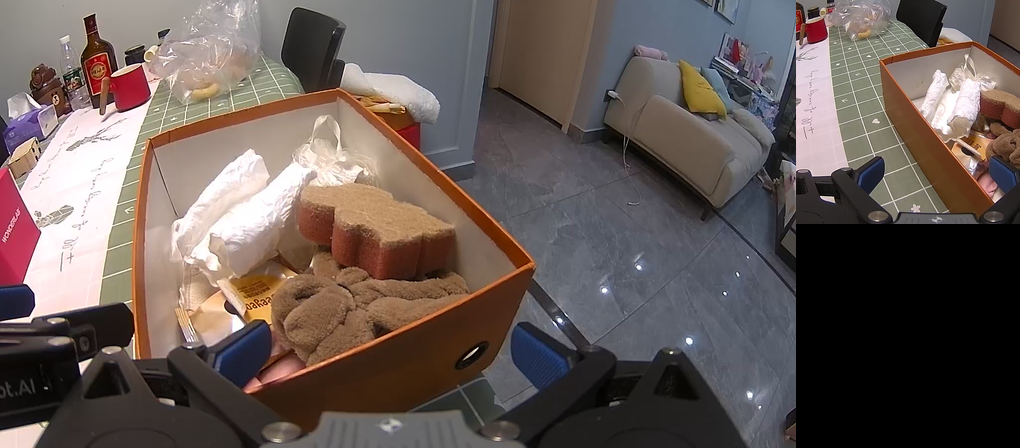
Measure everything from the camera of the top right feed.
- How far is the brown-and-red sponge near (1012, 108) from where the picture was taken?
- 25.8 centimeters
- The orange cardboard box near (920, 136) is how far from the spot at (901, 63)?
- 15.8 centimeters
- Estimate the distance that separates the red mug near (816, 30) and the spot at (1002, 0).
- 247.0 centimeters
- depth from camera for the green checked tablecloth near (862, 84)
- 47.2 centimeters
